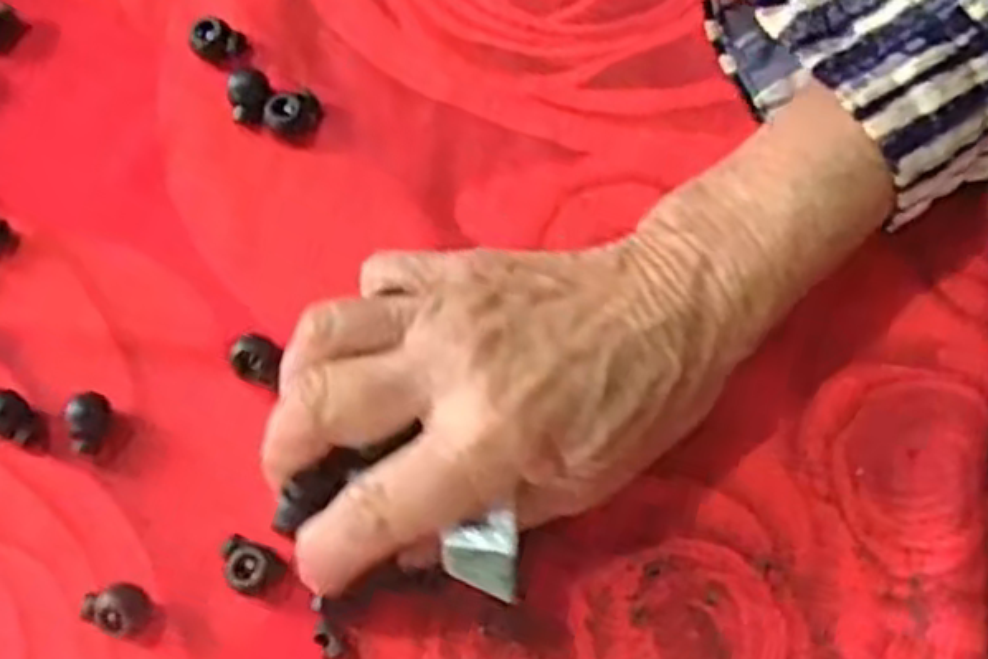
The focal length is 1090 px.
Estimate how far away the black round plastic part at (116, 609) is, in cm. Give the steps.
Edges: (80, 609), (154, 609)
Real size ≈ 2.2 cm
Apparent size = 154 − 80 = 74 px
Depth = focal length × real size ÷ apparent size = 1090 × 2.2 ÷ 74 = 32.4 cm
